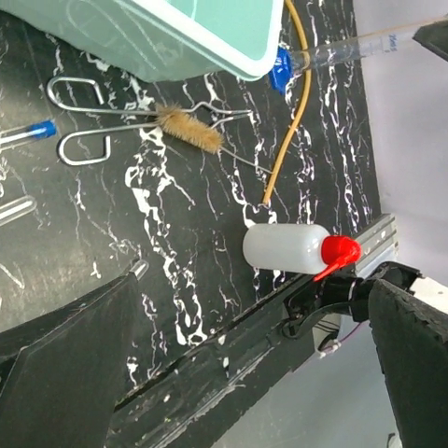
Suppose the red cap at (339, 246) gets flicked horizontally so it crosses the whole picture before leaving. Does it go left or right?
=> left
If the right half of the photo were blacked out, could you still see the red cap at (339, 246)?
=> no
